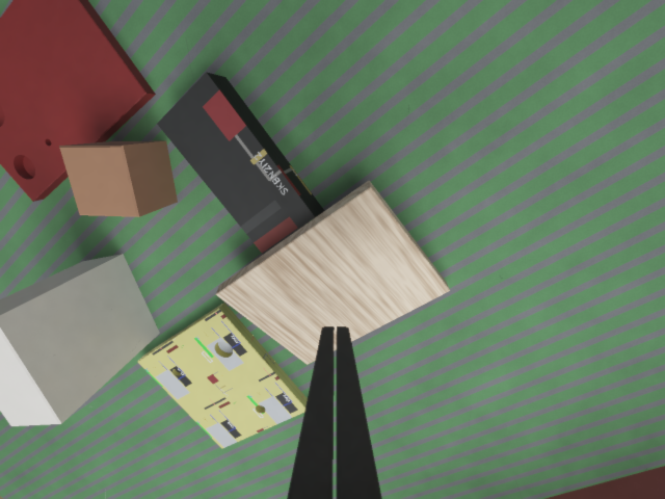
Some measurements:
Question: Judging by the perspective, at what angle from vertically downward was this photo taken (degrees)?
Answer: About 23 degrees

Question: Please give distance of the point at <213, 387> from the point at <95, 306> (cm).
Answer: About 11 cm

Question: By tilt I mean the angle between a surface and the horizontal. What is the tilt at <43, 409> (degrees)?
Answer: About 1 degree

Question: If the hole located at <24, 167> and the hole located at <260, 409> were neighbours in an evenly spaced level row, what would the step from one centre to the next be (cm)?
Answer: About 24 cm

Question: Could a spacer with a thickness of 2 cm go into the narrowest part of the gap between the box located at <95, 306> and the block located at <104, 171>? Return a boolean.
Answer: True

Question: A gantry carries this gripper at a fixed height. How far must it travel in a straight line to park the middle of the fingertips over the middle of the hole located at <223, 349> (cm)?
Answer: About 12 cm

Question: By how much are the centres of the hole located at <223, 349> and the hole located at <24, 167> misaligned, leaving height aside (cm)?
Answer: About 18 cm

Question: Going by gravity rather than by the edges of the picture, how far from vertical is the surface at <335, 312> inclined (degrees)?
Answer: About 74 degrees

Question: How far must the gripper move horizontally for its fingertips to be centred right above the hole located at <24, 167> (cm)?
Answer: About 23 cm

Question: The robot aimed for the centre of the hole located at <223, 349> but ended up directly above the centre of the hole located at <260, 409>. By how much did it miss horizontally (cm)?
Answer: About 6 cm

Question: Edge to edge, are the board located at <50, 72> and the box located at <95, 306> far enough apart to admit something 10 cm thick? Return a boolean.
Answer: False

